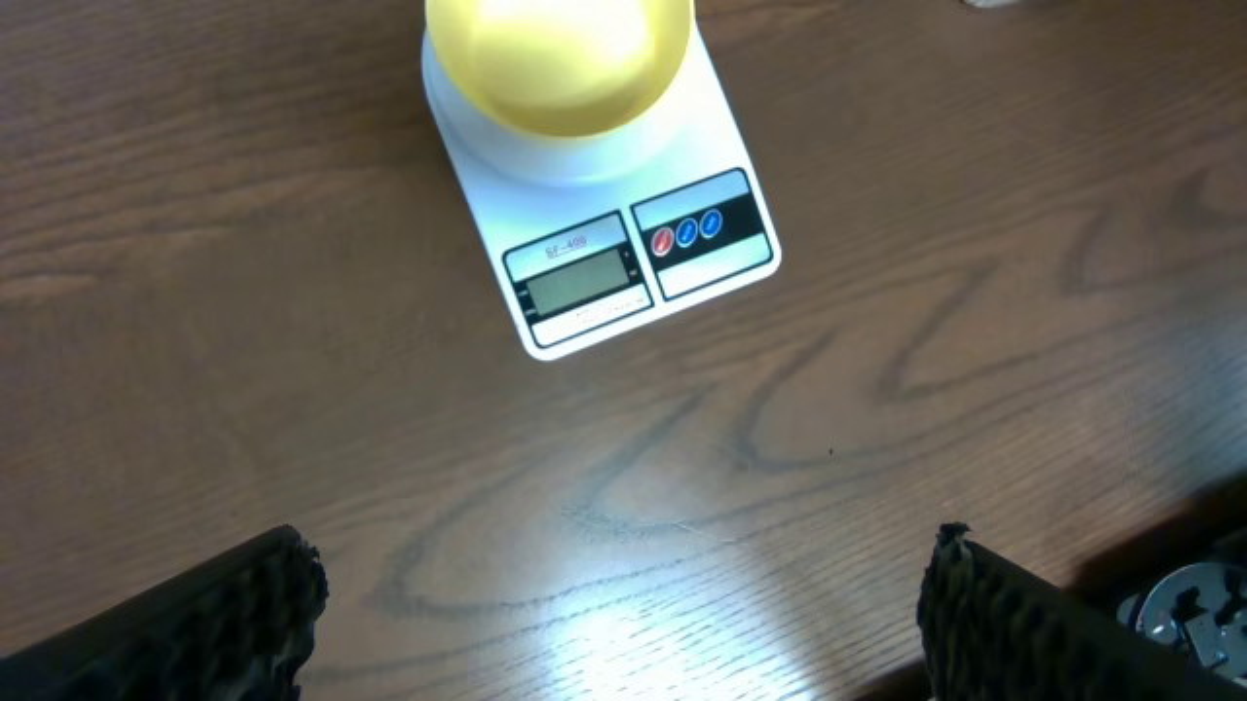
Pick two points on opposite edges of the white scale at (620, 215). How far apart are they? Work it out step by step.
True size ≈ 14.9 cm
Edge pixels: (470, 205), (727, 106)
Size in pixels = √((727 - 470)² + (205 - 106)²) = 275 px
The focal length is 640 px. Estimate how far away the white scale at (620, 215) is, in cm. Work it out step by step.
Depth = focal length · true size / size in pixels = 640 · 14.9 / 275 = 34.7 cm
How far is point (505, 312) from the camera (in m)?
0.351
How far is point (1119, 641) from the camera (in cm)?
6.3
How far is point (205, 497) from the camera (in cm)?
33.0
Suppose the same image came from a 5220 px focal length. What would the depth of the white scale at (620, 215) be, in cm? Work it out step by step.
Depth = focal length · true size / size in pixels = 5220 · 14.9 / 275 = 282.8 cm
